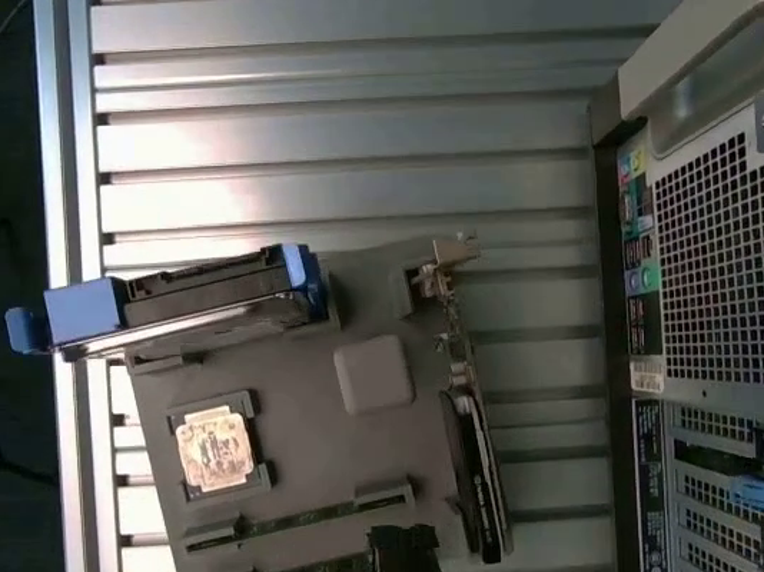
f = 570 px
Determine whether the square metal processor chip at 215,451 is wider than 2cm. yes
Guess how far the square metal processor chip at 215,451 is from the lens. 34.8cm
